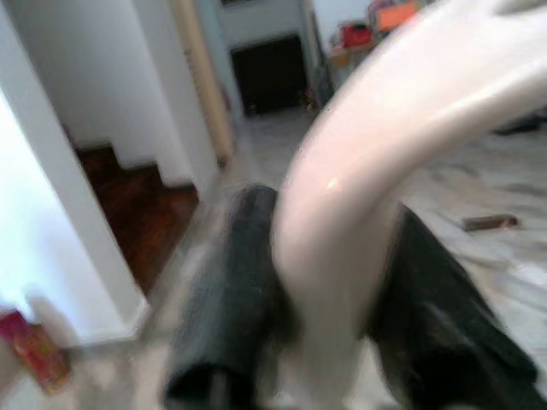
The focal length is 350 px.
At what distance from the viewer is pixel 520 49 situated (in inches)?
2.38

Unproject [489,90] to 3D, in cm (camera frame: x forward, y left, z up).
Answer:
(6.1, -3.8, 2.0)

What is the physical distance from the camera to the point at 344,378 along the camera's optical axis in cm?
8.2

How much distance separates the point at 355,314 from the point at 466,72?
50mm

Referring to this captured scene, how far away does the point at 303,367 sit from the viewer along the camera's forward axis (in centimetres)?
7.6

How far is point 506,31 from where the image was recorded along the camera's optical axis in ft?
0.208

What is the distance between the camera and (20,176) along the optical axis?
0.916 metres

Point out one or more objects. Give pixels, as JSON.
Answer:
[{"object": "dustpan handle", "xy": [359, 196]}]

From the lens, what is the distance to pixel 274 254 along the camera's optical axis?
0.206 feet

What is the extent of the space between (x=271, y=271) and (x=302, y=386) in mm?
35

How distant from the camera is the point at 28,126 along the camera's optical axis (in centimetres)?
90.0

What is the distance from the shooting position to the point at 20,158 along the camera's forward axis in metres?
0.896

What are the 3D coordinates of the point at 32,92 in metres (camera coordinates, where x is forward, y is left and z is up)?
(0.926, 0.652, 0.294)

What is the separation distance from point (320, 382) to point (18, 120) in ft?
3.487
